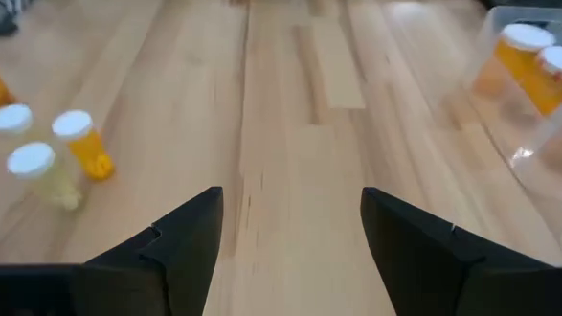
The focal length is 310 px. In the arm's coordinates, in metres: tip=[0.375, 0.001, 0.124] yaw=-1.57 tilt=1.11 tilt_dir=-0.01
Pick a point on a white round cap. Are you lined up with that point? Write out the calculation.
White round cap: at (528, 37)
Where the gripper would land if lowered vertically: (277, 309)
Gap right in the picture ≈ 0.259 m
Gap up in the picture ≈ 0.239 m
Picture right, in the arm's axes = (cos(yaw), sin(yaw)) = (cos(-1.57), sin(-1.57)) = (0.001, -1.000)
Picture up, in the arm's axes = (-sin(yaw), cos(yaw)) = (1.000, 0.001)
Move = gap right × picture right + gap up × picture up = 0.259 × (0.001, -1.000) + 0.239 × (1.000, 0.001) = (0.239, -0.259) m
New position = tip + move = (0.375, 0.001) + (0.239, -0.259) = (0.614, -0.258) m
Distance to move = √(0.239² + (-0.259)²) = 0.352 m
Lined up (within 0.02 m)? 0.352 ≥ 0.02, so no
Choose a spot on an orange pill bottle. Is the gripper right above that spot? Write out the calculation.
Orange pill bottle: at (74, 129)
Where the gripper would land if lowered vertically: (277, 309)
Gap right in the picture ≈ -0.153 m
Gap up in the picture ≈ 0.101 m
Picture right, in the arm's axes = (cos(yaw), sin(yaw)) = (cos(-1.57), sin(-1.57)) = (0.001, -1.000)
Picture up, in the arm's axes = (-sin(yaw), cos(yaw)) = (1.000, 0.001)
Move = gap right × picture right + gap up × picture up = -0.153 × (0.001, -1.000) + 0.101 × (1.000, 0.001) = (0.101, 0.153) m
New position = tip + move = (0.375, 0.001) + (0.101, 0.153) = (0.476, 0.154) m
Distance to move = √(0.101² + 0.153²) = 0.183 m
Lined up (within 0.02 m)? 0.183 ≥ 0.02, so no
